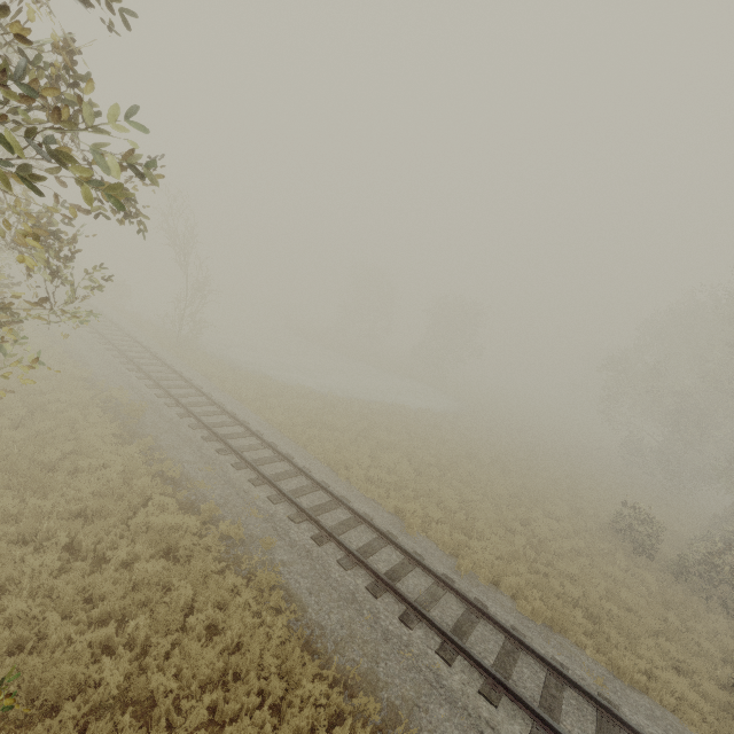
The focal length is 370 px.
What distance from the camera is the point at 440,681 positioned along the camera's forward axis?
7.28 meters

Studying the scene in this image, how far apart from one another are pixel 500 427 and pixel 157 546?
96.8 feet

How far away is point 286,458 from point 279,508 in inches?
115

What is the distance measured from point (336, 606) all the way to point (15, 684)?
5387mm

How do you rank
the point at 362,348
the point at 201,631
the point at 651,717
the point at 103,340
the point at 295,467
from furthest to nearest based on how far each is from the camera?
the point at 362,348 → the point at 103,340 → the point at 295,467 → the point at 651,717 → the point at 201,631

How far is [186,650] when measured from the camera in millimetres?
6707

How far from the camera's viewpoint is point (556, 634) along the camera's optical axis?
9883 mm

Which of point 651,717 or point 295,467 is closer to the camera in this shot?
point 651,717

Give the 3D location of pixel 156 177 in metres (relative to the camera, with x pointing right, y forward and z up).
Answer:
(-1.28, 2.24, 1.16)

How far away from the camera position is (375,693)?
22.4 feet

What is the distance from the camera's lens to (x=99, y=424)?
12.5m

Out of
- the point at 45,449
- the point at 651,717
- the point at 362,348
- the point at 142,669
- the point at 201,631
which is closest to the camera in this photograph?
the point at 142,669

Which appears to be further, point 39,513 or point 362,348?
point 362,348

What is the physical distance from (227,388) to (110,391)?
6504mm

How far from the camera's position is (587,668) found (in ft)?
29.4

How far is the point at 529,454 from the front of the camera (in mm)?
27219

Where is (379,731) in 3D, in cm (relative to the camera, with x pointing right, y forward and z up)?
(21, 640, -635)

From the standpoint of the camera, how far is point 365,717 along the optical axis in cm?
655

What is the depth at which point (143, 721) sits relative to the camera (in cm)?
571

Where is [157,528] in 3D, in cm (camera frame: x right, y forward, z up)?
(-507, 890, -391)

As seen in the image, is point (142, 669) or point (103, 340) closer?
point (142, 669)
